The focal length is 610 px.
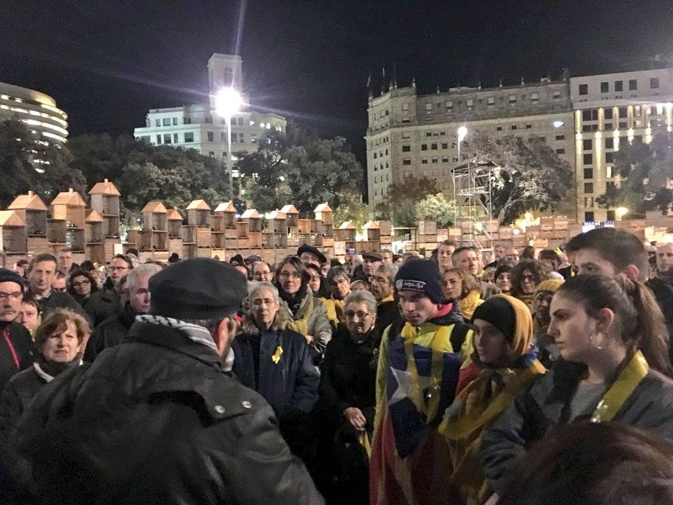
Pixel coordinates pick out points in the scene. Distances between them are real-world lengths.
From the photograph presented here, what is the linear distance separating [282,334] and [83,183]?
1412 inches

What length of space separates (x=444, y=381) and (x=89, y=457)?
2.14m

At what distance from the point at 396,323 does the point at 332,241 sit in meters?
18.6

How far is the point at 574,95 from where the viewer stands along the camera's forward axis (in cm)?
7662

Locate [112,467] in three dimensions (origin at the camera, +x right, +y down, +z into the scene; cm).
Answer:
(-56, 54, 152)

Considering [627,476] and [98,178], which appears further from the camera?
[98,178]

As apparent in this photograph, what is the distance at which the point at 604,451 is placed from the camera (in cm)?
99

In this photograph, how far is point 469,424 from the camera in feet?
9.41

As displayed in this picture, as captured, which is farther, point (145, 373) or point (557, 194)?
point (557, 194)

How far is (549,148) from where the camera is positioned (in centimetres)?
5672

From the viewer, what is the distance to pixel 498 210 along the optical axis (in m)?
53.3

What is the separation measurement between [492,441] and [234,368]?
2.16m

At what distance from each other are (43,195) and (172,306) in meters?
34.6

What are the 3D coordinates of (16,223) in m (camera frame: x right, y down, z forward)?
(-6.66, -0.60, 12.62)

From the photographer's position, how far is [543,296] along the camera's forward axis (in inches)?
169

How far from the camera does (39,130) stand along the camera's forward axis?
72312 mm

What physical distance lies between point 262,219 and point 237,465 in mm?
20280

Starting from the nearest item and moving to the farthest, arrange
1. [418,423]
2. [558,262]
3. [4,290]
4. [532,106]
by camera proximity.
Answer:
[418,423] < [4,290] < [558,262] < [532,106]

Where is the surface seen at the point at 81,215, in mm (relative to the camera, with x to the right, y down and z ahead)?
(-6195, -903, 14742)

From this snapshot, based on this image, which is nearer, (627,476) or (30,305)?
(627,476)

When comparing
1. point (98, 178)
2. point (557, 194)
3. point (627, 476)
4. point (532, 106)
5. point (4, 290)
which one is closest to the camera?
point (627, 476)

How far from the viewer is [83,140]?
4822 cm

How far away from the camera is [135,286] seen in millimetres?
4512
